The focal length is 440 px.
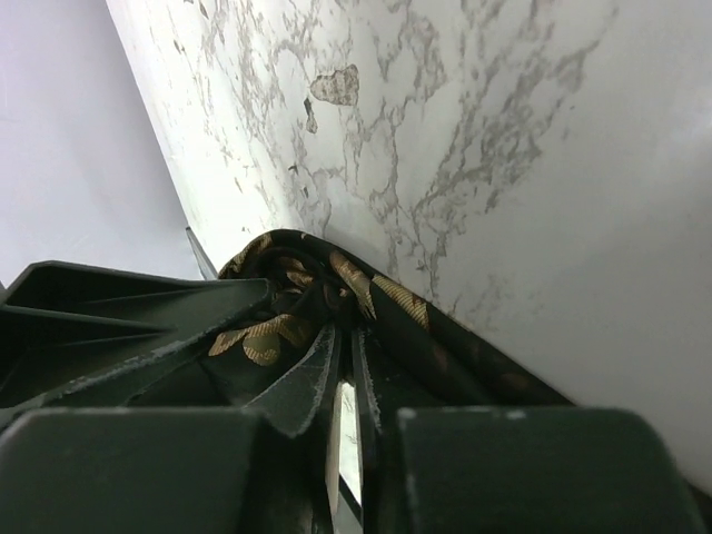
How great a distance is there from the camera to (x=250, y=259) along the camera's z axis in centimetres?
17.4

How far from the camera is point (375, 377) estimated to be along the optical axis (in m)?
0.098

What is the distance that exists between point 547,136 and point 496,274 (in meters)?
0.029

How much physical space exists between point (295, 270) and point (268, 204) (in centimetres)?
5.4

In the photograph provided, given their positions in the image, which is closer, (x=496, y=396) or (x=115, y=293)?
(x=496, y=396)

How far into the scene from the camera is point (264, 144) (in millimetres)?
175

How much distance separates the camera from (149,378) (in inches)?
4.94

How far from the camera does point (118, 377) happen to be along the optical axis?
0.391 feet

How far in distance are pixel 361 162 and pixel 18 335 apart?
11.5 centimetres

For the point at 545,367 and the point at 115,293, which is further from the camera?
the point at 115,293

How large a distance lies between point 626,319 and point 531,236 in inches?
0.74

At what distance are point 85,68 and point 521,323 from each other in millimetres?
590

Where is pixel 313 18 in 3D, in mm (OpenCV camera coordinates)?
(-10, -60, 105)

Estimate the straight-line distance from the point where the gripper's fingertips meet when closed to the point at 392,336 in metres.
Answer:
0.034

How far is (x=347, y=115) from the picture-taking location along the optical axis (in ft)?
0.356

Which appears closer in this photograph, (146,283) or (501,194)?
(501,194)

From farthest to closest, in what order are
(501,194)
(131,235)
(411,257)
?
(131,235) > (411,257) > (501,194)

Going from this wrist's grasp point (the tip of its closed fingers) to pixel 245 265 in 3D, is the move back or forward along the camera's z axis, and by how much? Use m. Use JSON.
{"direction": "forward", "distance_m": 0.027}

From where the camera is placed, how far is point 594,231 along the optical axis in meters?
0.061

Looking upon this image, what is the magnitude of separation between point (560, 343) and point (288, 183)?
12.0 centimetres

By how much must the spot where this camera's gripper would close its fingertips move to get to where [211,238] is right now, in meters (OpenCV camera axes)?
(-0.143, -0.051, 0.295)

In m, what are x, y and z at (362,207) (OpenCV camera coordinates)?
(0.002, -0.017, 0.122)

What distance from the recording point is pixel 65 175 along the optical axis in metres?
0.543

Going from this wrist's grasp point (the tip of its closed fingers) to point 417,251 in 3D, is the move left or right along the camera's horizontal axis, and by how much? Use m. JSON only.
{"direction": "right", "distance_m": 0.017}

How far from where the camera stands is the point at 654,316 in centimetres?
5.8

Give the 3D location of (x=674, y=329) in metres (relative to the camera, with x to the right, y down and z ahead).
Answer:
(0.042, 0.008, 0.056)

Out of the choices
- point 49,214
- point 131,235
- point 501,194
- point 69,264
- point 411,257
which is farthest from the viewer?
point 131,235
